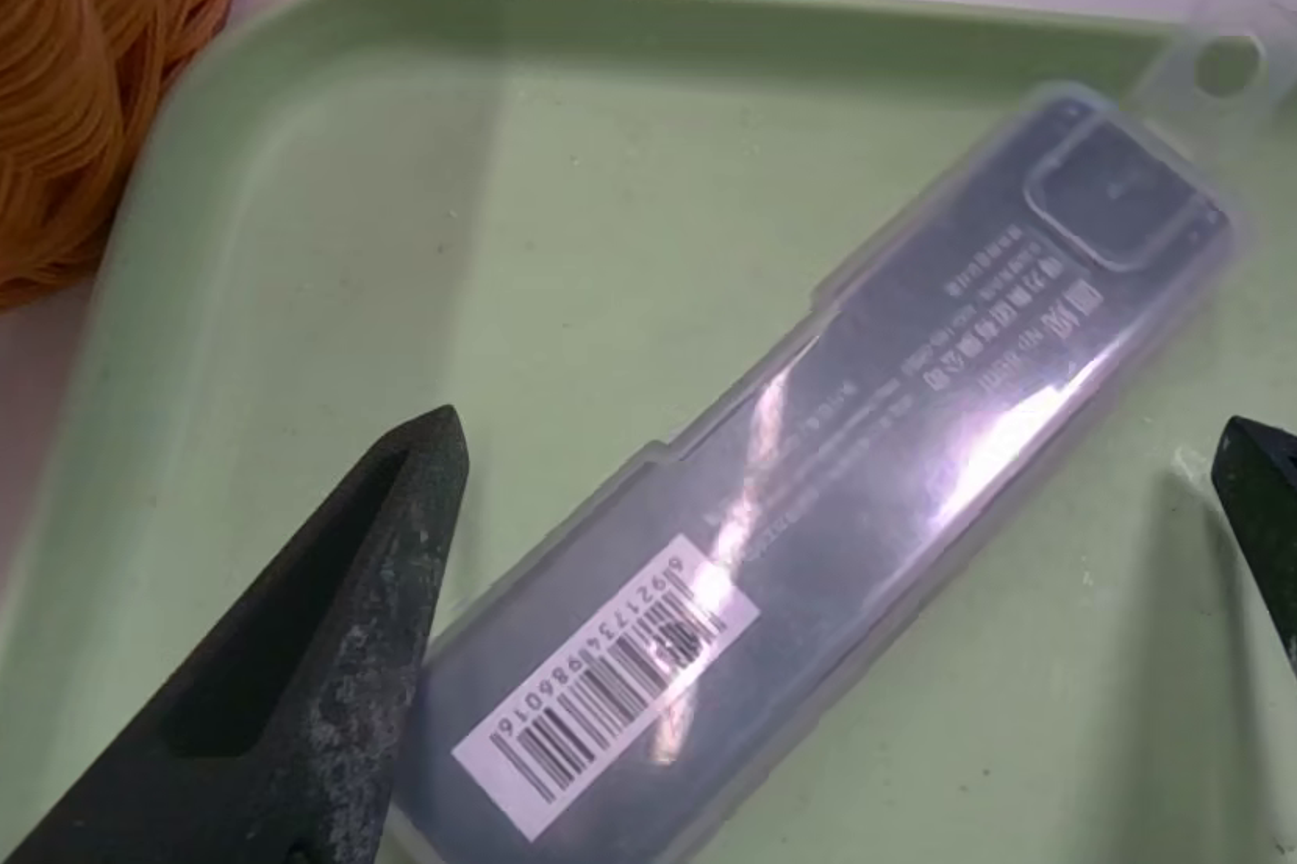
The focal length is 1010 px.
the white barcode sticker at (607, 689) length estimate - 1.4 in
